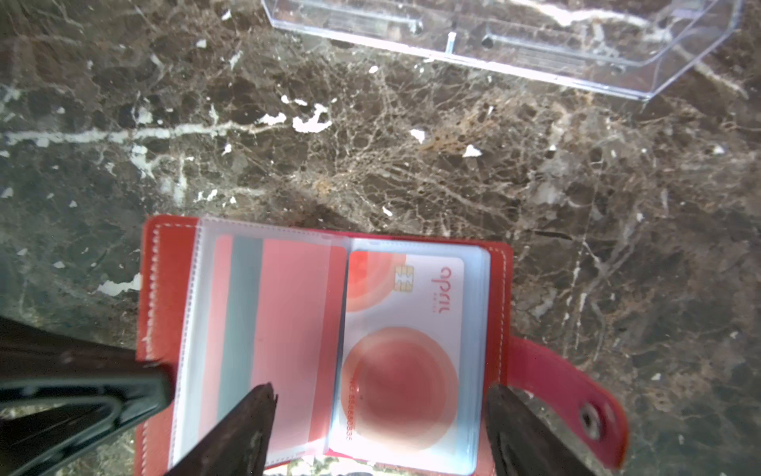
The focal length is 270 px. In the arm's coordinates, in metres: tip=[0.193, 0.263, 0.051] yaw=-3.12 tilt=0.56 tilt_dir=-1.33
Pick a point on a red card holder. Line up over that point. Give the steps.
Red card holder: at (161, 263)
Where the gripper would land: (383, 368)
Offset right in the image ≈ -0.071 m
Offset up in the image ≈ 0.045 m
Image right, in the arm's axes = (cos(yaw), sin(yaw)) = (cos(-3.12), sin(-3.12)) = (-1.000, -0.022)
Image up, in the arm's axes = (-sin(yaw), cos(yaw)) = (0.022, -1.000)
Move = offset right * image right + offset up * image up = -0.071 * (-1.000, -0.022) + 0.045 * (0.022, -1.000) = (0.072, -0.043) m
Goal = tip + move = (0.193, 0.263) + (0.072, -0.043) = (0.265, 0.220) m
Length of the move = sqrt(0.072^2 + (-0.043)^2) = 0.084 m
Already lined up (within 0.02 m)? 0.084 >= 0.02, so no
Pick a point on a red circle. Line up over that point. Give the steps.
Red circle: at (402, 333)
Where the gripper would land: (383, 368)
Offset right in the image ≈ 0.009 m
Offset up in the image ≈ 0.015 m
Image right, in the arm's axes = (cos(yaw), sin(yaw)) = (cos(-3.12), sin(-3.12)) = (-1.000, -0.022)
Image up, in the arm's axes = (-sin(yaw), cos(yaw)) = (0.022, -1.000)
Move = offset right * image right + offset up * image up = 0.009 * (-1.000, -0.022) + 0.015 * (0.022, -1.000) = (-0.009, -0.015) m
Goal = tip + move = (0.193, 0.263) + (-0.009, -0.015) = (0.184, 0.248) m
Length of the move = sqrt((-0.009)^2 + (-0.015)^2) = 0.017 m
Already lined up (within 0.02 m)? 0.017 < 0.02, so yes
